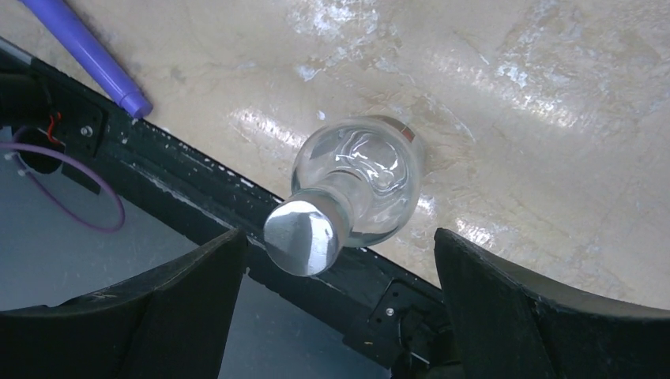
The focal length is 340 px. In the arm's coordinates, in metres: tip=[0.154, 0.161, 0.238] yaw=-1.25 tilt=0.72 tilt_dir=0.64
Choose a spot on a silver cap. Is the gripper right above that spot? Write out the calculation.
Silver cap: pixel (304, 238)
Spot straight below the gripper: (336, 254)
Gap right in the picture ≈ -0.010 m
Gap up in the picture ≈ 0.010 m
Picture right, in the arm's axes = (cos(yaw), sin(yaw)) = (cos(-1.25), sin(-1.25)) = (0.315, -0.949)
Picture up, in the arm's axes = (-sin(yaw), cos(yaw)) = (0.949, 0.315)
Move = gap right × picture right + gap up × picture up = -0.010 × (0.315, -0.949) + 0.010 × (0.949, 0.315) = (0.006, 0.013) m
New position = tip + move = (0.154, 0.161) + (0.006, 0.013) = (0.160, 0.174) m
Distance to move = √(0.006² + 0.013²) = 0.014 m
Lined up (within 0.02 m)? 0.014 < 0.02, so yes
